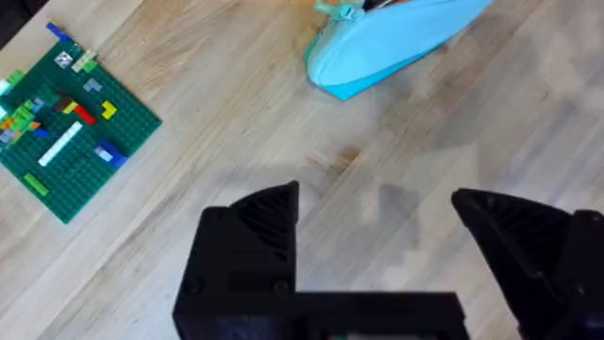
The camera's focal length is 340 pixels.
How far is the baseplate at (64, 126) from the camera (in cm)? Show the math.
Physical size ≈ 15.8 cm
Edge pixels: (17, 177), (112, 77)
Size in pixels = √((112 - 17)² + (177 - 77)²) = 138 px
Depth = focal length × physical size / size in pixels = 340 × 15.8 / 138 = 38.9 cm
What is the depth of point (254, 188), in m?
0.396
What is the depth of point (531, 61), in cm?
41.1
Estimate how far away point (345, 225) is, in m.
0.391
